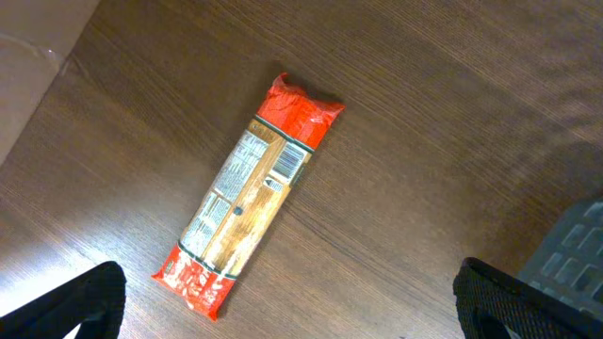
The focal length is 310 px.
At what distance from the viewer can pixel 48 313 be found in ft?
0.208

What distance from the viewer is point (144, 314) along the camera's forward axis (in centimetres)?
40.1

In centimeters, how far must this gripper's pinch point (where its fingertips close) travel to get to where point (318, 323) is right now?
32.5

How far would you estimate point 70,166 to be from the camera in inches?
16.23

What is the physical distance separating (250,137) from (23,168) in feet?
1.099

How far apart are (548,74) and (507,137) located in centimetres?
8.6

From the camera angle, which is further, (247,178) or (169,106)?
(169,106)

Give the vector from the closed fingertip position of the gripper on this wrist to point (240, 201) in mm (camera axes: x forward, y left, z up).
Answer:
(261, 71, -3)

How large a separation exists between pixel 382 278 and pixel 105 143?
0.400 metres

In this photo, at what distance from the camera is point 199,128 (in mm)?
394

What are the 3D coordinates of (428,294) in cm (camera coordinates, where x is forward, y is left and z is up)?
(36.6, -15.1, -14.9)

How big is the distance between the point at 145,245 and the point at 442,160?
392 mm

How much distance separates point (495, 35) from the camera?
0.359 m

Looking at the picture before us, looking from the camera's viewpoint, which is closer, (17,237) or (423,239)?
(423,239)

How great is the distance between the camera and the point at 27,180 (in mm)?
419

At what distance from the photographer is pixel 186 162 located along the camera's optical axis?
39.6 cm

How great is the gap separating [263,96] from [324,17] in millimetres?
124

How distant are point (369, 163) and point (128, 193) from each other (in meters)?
0.317

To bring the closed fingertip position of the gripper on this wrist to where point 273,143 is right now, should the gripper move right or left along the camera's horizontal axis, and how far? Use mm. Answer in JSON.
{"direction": "left", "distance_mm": 32}

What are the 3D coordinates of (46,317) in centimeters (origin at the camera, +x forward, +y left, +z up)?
(6.2, 5.3, -3.0)

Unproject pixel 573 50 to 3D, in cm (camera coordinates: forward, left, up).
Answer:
(35.1, -31.3, 13.9)

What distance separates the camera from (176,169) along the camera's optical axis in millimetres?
397

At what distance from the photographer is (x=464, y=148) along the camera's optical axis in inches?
14.25

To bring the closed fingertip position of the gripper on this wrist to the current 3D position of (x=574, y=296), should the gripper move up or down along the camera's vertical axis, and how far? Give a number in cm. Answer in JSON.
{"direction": "down", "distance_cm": 7.2}

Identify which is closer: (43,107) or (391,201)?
(391,201)
